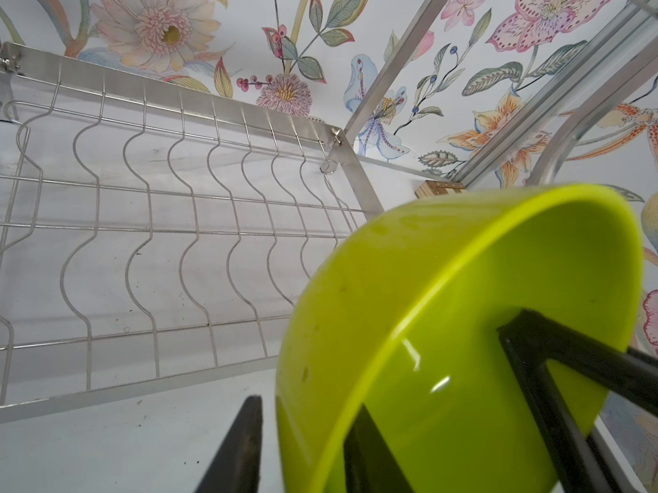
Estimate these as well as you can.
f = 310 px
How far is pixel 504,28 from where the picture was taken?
About 51.2 centimeters from the camera.

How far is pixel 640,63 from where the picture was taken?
About 21.1 centimeters from the camera.

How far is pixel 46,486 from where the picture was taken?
About 17.4 centimeters from the camera.

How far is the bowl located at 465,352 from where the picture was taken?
About 13.5 centimeters from the camera.

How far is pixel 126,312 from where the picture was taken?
About 24.2 centimeters from the camera.

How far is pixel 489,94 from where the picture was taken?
About 61.1 centimeters from the camera.

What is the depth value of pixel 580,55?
57.9 centimeters from the camera.

